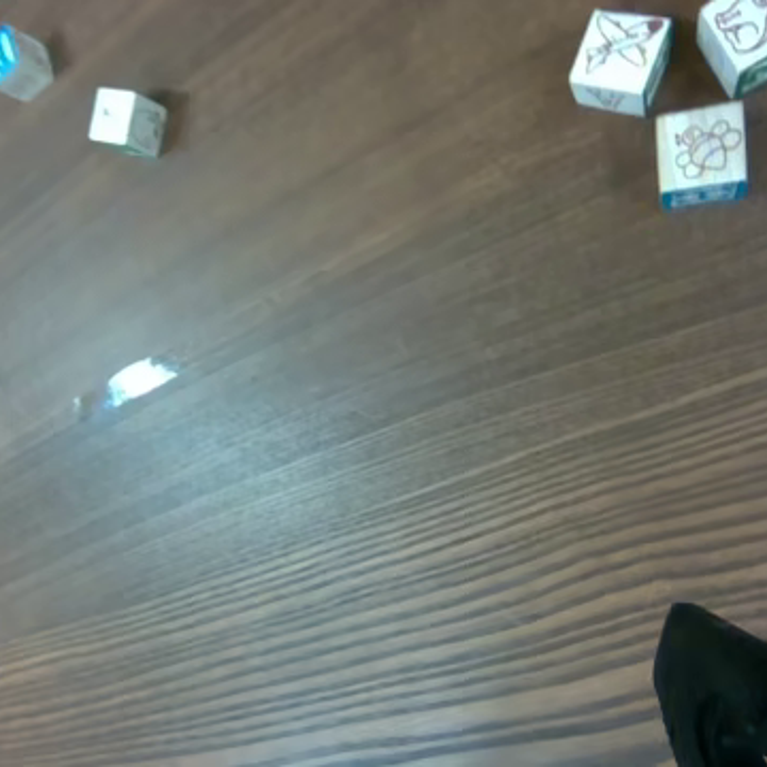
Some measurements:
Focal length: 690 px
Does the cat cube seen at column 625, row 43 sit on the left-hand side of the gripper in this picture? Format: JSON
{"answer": false}
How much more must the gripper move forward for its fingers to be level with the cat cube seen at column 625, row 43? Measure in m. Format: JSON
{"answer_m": 0.235}
